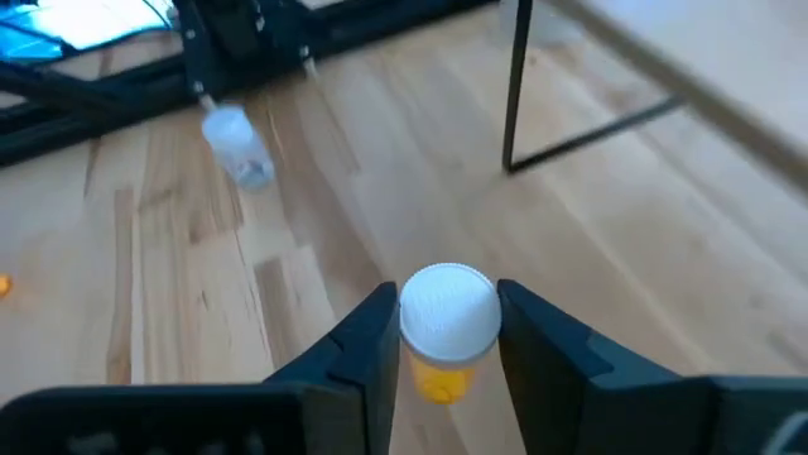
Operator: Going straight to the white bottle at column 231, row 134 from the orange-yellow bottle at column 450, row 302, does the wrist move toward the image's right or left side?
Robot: left
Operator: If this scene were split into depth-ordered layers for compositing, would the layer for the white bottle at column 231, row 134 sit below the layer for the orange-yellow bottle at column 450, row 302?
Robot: yes
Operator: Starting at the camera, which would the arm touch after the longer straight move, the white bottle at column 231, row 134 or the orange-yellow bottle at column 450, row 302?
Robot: the white bottle
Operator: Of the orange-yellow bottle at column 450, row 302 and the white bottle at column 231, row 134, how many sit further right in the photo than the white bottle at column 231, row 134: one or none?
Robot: one
